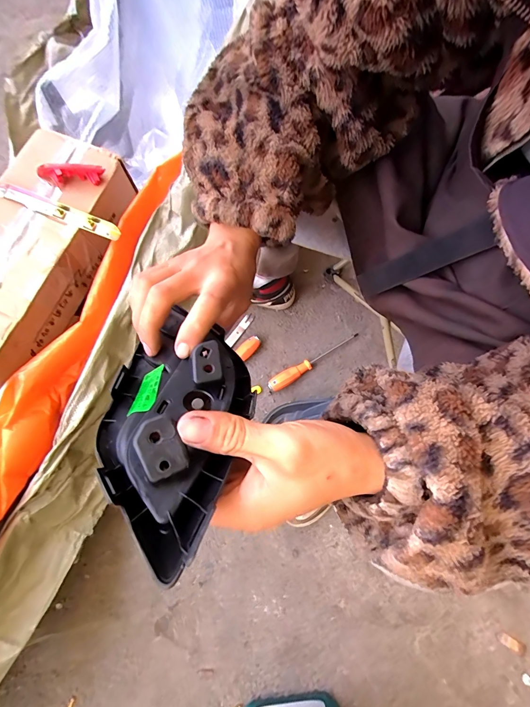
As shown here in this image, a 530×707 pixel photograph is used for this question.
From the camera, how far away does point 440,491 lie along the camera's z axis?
0.551 ft

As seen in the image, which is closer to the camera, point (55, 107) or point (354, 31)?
point (354, 31)

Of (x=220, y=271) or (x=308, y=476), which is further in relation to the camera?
(x=220, y=271)

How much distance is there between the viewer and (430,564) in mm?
186

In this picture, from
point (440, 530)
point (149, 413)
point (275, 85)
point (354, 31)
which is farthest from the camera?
point (275, 85)

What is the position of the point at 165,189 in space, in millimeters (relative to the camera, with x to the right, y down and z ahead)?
(-216, -356, 698)

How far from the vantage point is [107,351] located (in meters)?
0.63

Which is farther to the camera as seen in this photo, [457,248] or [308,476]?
[457,248]

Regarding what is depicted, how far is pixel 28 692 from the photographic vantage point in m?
0.64

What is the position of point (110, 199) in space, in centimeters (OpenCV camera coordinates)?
(-31.8, -31.7, 66.1)

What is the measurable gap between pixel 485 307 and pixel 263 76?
0.31m

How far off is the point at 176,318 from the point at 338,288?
637 millimetres

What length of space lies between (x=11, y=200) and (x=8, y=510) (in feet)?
1.88

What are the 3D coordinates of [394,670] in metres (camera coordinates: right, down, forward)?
(0.257, 0.625, 0.638)

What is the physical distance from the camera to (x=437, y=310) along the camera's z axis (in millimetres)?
368

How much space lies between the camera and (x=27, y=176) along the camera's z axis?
64.8cm

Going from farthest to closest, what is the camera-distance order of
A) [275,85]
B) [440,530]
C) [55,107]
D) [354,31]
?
1. [55,107]
2. [275,85]
3. [354,31]
4. [440,530]

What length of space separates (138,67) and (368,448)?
109.5 centimetres

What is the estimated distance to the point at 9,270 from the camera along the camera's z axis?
594 millimetres

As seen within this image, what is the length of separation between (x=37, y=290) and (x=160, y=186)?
325mm

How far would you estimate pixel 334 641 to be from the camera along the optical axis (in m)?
0.65

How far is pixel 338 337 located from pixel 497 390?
22.87 inches

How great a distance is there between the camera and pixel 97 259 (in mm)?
689
